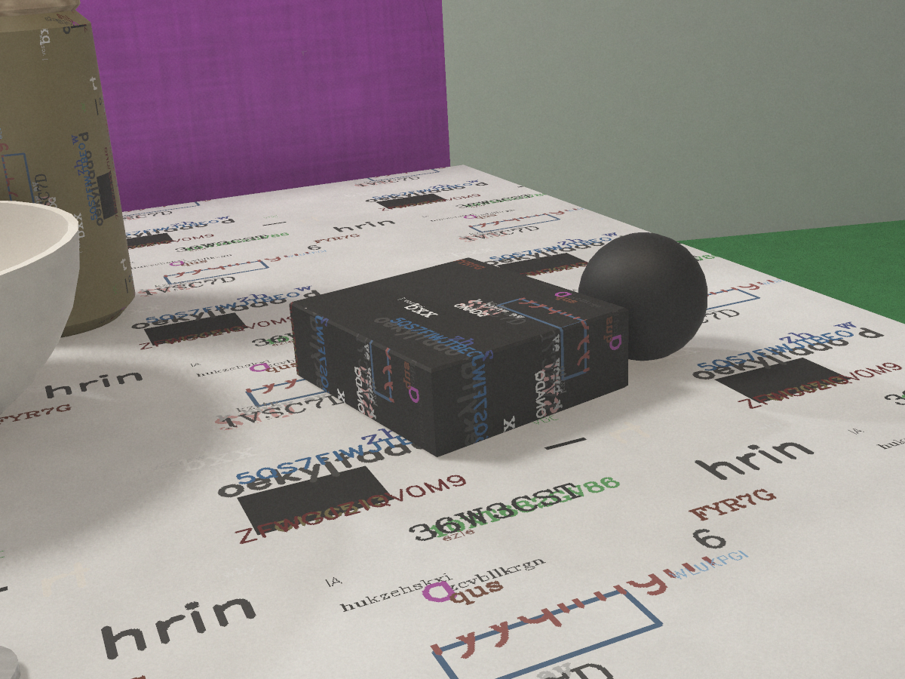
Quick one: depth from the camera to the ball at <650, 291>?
0.327 m.

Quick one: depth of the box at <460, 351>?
0.295 m.

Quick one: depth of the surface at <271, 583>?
0.238 m.

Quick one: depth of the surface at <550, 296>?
0.337 m.

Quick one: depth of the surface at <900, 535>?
0.243 m.

